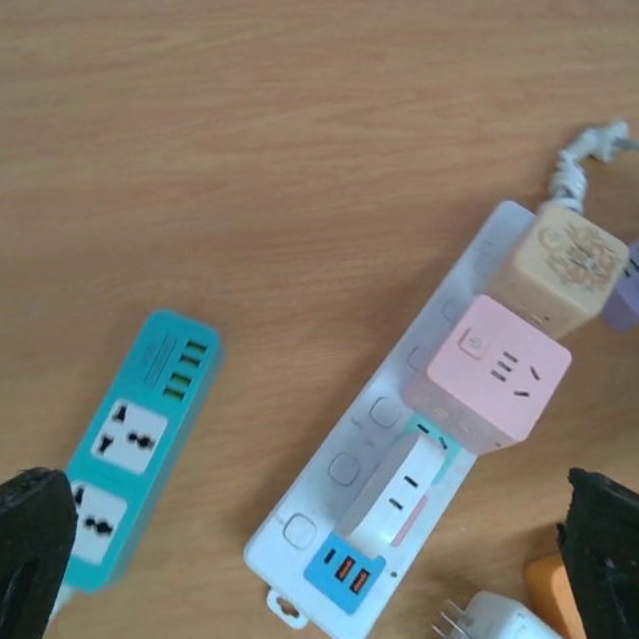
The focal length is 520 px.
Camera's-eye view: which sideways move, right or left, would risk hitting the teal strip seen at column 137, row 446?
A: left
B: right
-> A
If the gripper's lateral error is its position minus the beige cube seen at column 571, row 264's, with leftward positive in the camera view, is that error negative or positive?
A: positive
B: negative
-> A
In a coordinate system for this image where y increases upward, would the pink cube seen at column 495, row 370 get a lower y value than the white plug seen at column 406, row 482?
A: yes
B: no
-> B
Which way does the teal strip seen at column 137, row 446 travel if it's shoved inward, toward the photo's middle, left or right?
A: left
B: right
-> B
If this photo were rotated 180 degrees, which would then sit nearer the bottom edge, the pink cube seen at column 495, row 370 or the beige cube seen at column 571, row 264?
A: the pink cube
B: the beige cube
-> B
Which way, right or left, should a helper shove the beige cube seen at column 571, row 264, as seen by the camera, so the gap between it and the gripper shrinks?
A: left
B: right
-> A
